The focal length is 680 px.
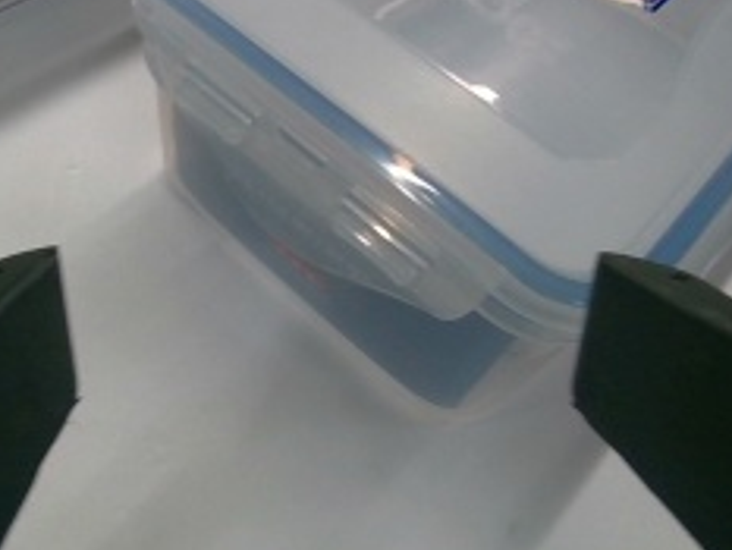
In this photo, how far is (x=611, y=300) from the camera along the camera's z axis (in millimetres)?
99

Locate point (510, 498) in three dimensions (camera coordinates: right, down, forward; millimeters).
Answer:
(33, 52, 163)

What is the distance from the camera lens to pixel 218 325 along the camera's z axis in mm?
169

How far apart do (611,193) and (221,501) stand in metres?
0.101

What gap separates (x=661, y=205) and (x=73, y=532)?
132mm

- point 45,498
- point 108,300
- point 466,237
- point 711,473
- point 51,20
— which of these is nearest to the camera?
point 711,473

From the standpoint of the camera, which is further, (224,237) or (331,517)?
(224,237)

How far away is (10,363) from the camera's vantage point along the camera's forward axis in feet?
0.263

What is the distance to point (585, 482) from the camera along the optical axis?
0.554 ft

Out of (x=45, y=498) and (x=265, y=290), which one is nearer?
(x=45, y=498)

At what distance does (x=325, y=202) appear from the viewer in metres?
0.134

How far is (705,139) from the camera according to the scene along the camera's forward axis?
13.9cm

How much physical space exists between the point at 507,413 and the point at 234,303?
7.4 cm

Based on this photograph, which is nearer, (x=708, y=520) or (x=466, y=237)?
(x=708, y=520)

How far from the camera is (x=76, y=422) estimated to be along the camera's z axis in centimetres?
14.9

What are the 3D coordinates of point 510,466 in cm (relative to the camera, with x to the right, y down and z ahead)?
(3.4, 4.6, 16.7)

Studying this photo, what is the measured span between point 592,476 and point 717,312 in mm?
96

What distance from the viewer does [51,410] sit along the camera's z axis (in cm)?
9.2

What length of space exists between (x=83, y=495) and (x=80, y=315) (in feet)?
0.147

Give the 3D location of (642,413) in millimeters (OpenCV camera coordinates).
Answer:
(36, 19, 95)

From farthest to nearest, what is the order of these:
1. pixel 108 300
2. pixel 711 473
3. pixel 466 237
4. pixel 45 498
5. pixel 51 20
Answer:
1. pixel 51 20
2. pixel 108 300
3. pixel 45 498
4. pixel 466 237
5. pixel 711 473

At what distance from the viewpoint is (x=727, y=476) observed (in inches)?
3.24

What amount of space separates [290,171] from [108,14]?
127 mm
